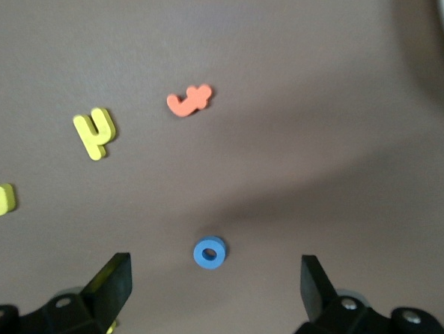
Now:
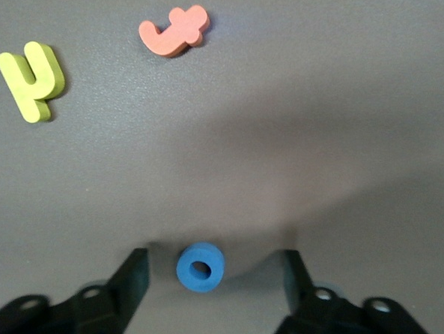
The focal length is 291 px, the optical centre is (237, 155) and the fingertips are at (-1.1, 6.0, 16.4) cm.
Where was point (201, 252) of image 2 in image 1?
[210, 242]
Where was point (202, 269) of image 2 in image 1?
[211, 253]
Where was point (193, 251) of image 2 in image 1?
[205, 241]
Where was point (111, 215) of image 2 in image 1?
[147, 218]
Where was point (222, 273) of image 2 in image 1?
[224, 256]
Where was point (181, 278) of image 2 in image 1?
[196, 259]
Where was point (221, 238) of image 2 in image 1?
[223, 233]
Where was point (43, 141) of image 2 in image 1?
[101, 171]
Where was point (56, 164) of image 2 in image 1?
[109, 186]
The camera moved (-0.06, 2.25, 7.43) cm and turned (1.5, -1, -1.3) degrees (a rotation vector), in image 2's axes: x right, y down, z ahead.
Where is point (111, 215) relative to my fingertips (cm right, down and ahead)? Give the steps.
In image 1: (147, 218)
Lens distortion: small
Without the rotation = (147, 218) rotated by (-1.5, 1, 1.3) degrees = (151, 224)
Disparity in x = 151 - 111 = 40 px
Pixels from centre = 151 - 237 = -86 px
Depth = (focal length × move right - pixels from centre × move ahead) / disparity = (291 × (-0.06) - (-86) × 7.43) / 40 = (-17.46 - (-638.98)) / 40 = 621.52 / 40 = 15.5 cm
Right of the camera = (x - centre x) × depth / focal length = (111 - 237) × 15.5 / 291 = -6.7 cm
Down from the camera = (y - centre y) × depth / focal length = (215 - 155) × 15.5 / 291 = 3.2 cm
From the fingertips = (right, down, depth) - fingertips = (-6.7, 3.2, 15.5) - (-1.1, 6.0, 16.4) = (-5.6, -2.8, -0.9) cm
Would the fingertips close on that exact spot? no
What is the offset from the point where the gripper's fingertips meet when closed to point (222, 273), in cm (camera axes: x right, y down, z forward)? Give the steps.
In image 1: (224, 256)
Lens distortion: small
Without the rotation = (224, 256) rotated by (-1.5, 1, 1.3) degrees = (227, 264)
Disparity in y = 264 - 273 = -9 px, too small to triangulate
Depth ≈ 14.7 cm
Right of the camera = (x - centre x) × depth / focal length = (222 - 237) × 14.7 / 291 = -0.8 cm
Down from the camera = (y - centre y) × depth / focal length = (273 - 155) × 14.7 / 291 = 6.0 cm
From the fingertips = (right, down, depth) - fingertips = (-0.8, 6.0, 14.7) - (-1.1, 6.0, 16.4) = (0.3, 0.0, -1.7) cm
Would the fingertips close on that exact spot? yes
